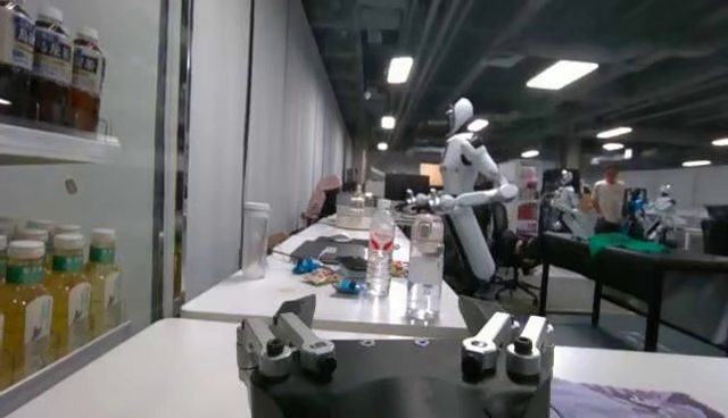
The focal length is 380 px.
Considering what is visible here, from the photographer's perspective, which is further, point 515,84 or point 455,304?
point 515,84

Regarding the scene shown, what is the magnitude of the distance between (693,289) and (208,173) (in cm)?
317.9

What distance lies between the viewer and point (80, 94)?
25.82 inches

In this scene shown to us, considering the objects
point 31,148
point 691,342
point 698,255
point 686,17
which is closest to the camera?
point 31,148

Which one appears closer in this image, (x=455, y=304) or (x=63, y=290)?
(x=63, y=290)

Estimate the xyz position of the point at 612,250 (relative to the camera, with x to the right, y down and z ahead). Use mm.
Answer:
(1565, 223, 2347)

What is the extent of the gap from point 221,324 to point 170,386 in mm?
204

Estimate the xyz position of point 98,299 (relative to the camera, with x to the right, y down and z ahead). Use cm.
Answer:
(-49.4, 15.6, 68.9)

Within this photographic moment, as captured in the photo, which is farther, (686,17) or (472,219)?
(686,17)

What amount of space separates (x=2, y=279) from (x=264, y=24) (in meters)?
3.616

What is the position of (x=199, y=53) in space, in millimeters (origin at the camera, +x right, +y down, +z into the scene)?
(-1041, -1017, 2350)

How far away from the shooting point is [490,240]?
4.081m

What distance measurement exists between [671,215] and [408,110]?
5.236 metres

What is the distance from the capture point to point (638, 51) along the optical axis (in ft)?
18.557

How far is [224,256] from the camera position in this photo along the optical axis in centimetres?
288.3

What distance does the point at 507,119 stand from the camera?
788.5 centimetres

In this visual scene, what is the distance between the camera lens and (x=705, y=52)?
5.582 meters

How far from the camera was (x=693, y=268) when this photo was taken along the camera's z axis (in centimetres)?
205.9

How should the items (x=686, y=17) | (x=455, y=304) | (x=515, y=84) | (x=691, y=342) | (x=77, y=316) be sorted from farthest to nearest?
(x=515, y=84) → (x=686, y=17) → (x=691, y=342) → (x=455, y=304) → (x=77, y=316)

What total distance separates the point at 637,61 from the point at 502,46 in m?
2.197

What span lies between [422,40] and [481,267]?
4650 millimetres

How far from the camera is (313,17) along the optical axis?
216.57 inches

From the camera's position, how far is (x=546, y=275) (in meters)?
3.217
